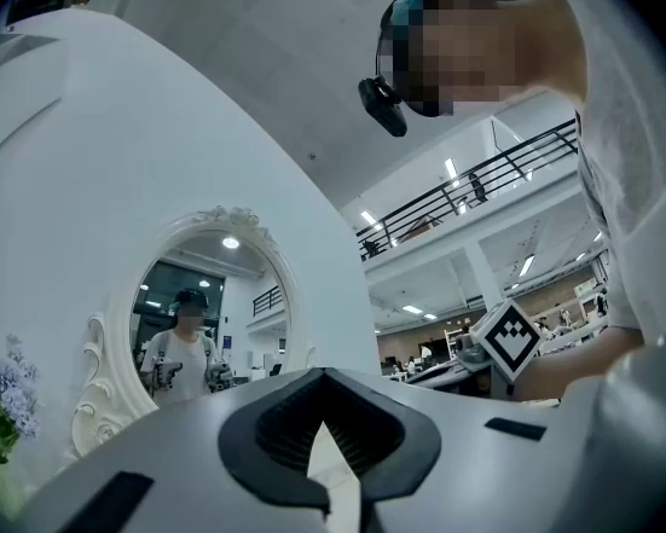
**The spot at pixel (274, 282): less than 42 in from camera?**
yep

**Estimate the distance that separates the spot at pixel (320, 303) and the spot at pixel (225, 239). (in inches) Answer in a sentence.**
In the real scene, the spot at pixel (320, 303) and the spot at pixel (225, 239) are separated by 17.6 in, point to point.

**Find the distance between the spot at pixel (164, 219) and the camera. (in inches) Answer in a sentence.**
The spot at pixel (164, 219) lies at roughly 15.1 in from the camera.

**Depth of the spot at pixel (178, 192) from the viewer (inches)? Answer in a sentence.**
The image puts the spot at pixel (178, 192) at a depth of 17.3 in.

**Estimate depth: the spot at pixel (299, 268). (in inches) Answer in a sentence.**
The camera is separated from the spot at pixel (299, 268) by 28.8 in.

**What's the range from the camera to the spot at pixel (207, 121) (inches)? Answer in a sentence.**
From where the picture was taken, the spot at pixel (207, 121) is about 25.4 in away.

